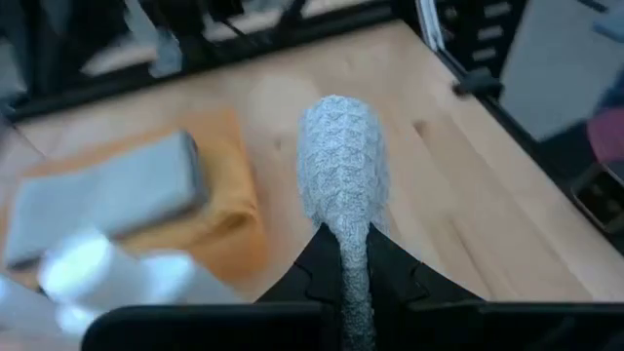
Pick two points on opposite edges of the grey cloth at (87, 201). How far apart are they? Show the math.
True size: about 17.7 cm
Edges: (9, 227), (198, 167)
Size in pixels = sqrt((198 - 9)^2 + (227 - 167)^2) = 198 px
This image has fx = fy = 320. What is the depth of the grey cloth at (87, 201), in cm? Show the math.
Distance from the camera = focal length * true size / size in pixels = 320 * 17.7 / 198 = 28.6 cm
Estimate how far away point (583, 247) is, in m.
0.266
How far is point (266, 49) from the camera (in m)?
0.532
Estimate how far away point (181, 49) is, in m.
0.531
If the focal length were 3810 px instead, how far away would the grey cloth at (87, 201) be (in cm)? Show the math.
Distance from the camera = focal length * true size / size in pixels = 3810 * 17.7 / 198 = 340.6 cm
